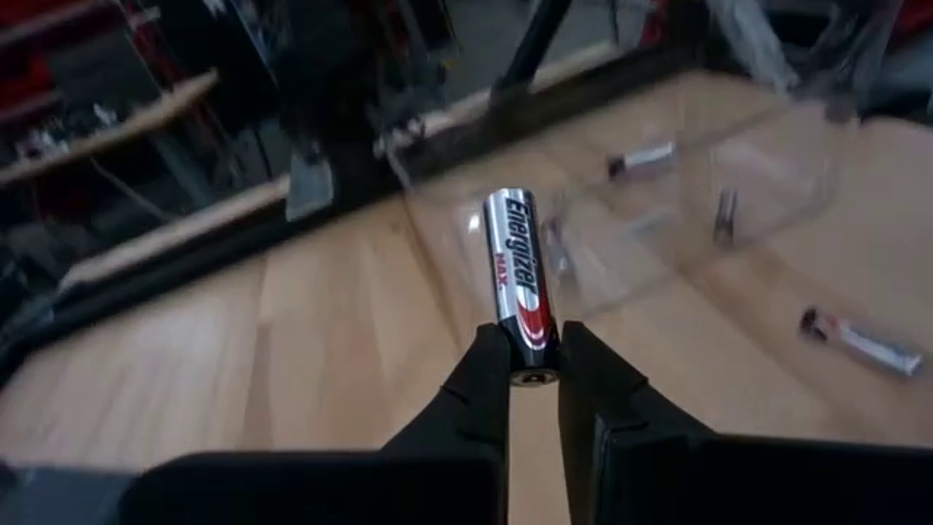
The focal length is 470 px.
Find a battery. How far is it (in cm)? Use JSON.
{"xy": [516, 263], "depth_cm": 10.9}
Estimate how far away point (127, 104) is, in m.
2.158
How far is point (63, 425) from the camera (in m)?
0.345
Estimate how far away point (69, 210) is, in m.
2.816
